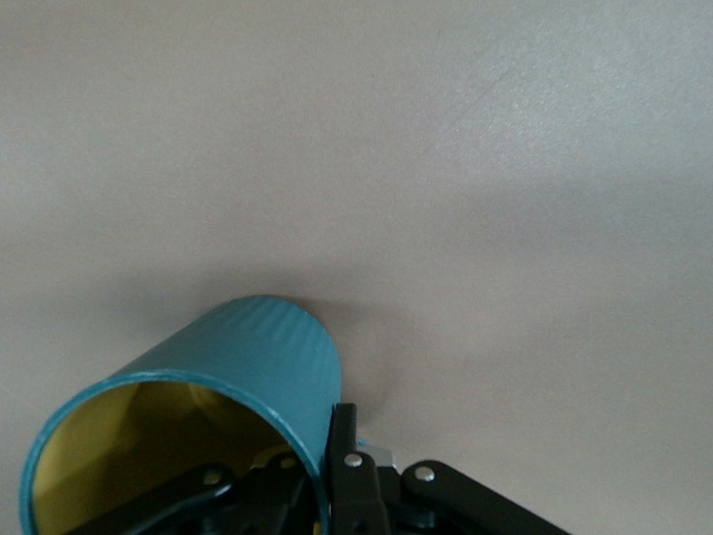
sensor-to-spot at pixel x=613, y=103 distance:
17.3cm
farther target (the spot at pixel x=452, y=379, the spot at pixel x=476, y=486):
the spot at pixel x=452, y=379
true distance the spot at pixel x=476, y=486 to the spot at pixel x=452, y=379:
9.2cm
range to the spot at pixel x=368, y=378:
19.3cm
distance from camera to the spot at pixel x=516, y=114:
17.5cm
